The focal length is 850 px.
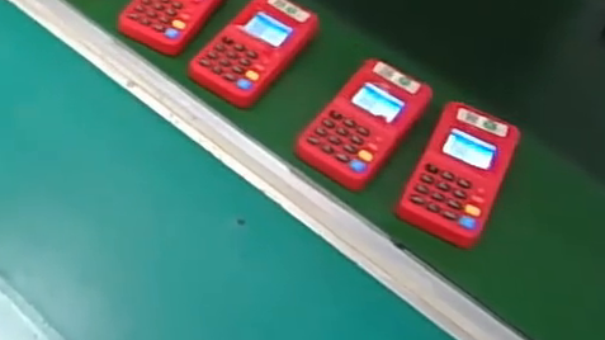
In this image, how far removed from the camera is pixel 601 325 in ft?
3.291

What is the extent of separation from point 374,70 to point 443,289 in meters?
0.199

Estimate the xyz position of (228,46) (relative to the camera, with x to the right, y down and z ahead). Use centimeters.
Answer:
(-6.3, -10.6, 72.7)

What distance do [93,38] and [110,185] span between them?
14.9cm

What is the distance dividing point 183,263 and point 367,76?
0.229 metres

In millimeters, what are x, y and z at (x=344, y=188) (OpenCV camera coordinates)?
(31, 14, 679)

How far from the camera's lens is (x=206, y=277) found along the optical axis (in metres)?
0.615

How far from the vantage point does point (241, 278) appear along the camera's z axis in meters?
0.612

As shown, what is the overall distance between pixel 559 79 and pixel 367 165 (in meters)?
0.537

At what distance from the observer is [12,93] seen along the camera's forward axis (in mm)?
679

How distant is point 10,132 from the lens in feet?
2.186

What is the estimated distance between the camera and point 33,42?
703mm

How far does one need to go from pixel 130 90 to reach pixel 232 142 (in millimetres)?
98

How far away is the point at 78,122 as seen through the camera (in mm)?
674

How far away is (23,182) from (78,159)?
4.7 centimetres

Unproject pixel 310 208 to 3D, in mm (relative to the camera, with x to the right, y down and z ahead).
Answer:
(4, 29, 655)

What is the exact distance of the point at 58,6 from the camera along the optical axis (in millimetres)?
733

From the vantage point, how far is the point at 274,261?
2.035ft
